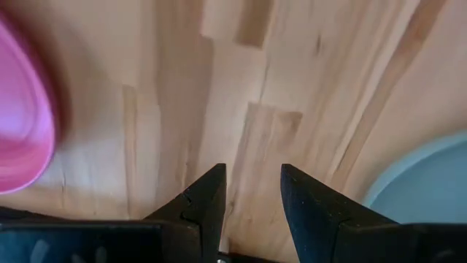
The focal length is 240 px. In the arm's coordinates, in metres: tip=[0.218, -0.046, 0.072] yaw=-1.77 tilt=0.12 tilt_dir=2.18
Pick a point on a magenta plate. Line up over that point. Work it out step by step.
Magenta plate: at (21, 125)
Where the gripper would land: (257, 110)
Error right in the picture ≈ -0.204 m
Error up in the picture ≈ -0.016 m
Picture right, in the arm's axes = (cos(yaw), sin(yaw)) = (cos(-1.77), sin(-1.77)) = (-0.198, -0.980)
Picture up, in the arm's axes = (-sin(yaw), cos(yaw)) = (0.980, -0.198)
Move = error right × picture right + error up × picture up = -0.204 × (-0.198, -0.980) + (-0.016) × (0.980, -0.198) = (0.025, 0.203) m
Goal = tip + move = (0.218, -0.046) + (0.025, 0.203) = (0.243, 0.157) m
Distance to move = √(0.025² + 0.203²) = 0.205 m
Lined up before the move (within 0.02 m)? 0.205 ≥ 0.02, so no
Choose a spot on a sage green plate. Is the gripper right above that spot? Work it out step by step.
Sage green plate: at (430, 182)
Where the gripper would land: (257, 110)
Error right in the picture ≈ 0.156 m
Error up in the picture ≈ -0.063 m
Picture right, in the arm's axes = (cos(yaw), sin(yaw)) = (cos(-1.77), sin(-1.77)) = (-0.198, -0.980)
Picture up, in the arm's axes = (-sin(yaw), cos(yaw)) = (0.980, -0.198)
Move = error right × picture right + error up × picture up = 0.156 × (-0.198, -0.980) + (-0.063) × (0.980, -0.198) = (-0.093, -0.140) m
Goal = tip + move = (0.218, -0.046) + (-0.093, -0.140) = (0.125, -0.186) m
Distance to move = √((-0.093)² + (-0.140)²) = 0.168 m
Lined up (within 0.02 m)? 0.168 ≥ 0.02, so no
